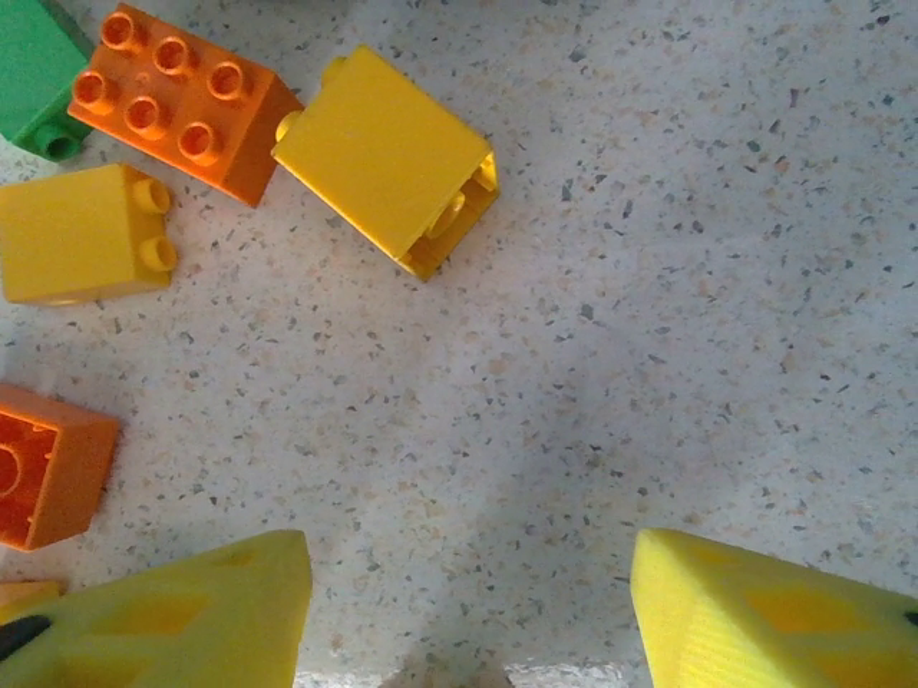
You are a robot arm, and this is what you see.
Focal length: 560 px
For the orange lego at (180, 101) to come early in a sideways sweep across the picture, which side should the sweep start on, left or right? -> left
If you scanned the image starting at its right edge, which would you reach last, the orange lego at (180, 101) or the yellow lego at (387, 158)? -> the orange lego
